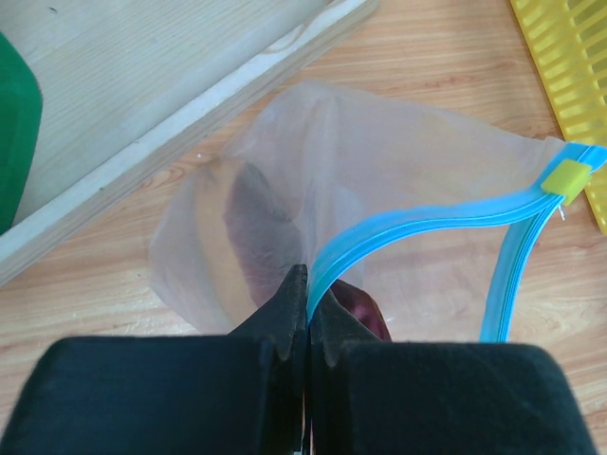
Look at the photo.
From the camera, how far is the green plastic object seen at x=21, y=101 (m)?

0.311 m

